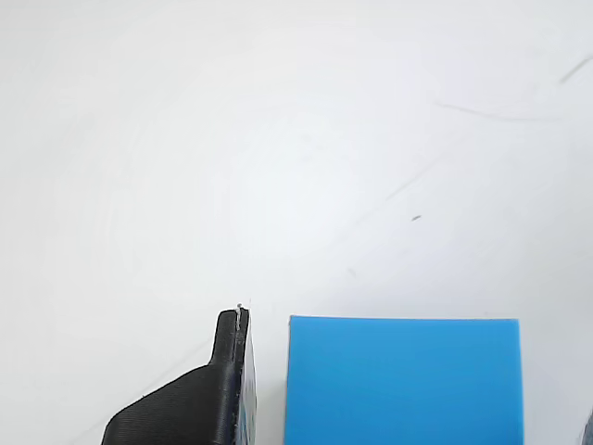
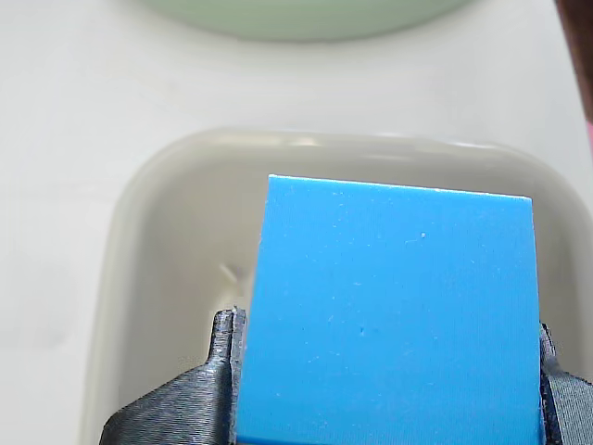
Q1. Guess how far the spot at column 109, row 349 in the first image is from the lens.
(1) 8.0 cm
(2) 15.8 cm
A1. 2

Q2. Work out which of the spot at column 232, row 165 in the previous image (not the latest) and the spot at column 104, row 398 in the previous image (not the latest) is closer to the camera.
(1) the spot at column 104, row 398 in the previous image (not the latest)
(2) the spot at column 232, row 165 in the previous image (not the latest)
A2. 1

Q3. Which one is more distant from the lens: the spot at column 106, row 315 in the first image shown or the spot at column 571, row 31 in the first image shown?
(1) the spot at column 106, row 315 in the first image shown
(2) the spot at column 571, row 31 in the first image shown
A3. 2

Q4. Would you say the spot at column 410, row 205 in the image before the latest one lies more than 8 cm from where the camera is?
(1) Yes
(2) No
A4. 1

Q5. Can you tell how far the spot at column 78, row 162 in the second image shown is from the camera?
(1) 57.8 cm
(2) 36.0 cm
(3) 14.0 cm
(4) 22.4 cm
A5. 2

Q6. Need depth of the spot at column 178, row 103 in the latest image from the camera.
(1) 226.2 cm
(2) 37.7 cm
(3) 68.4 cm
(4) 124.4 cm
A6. 2

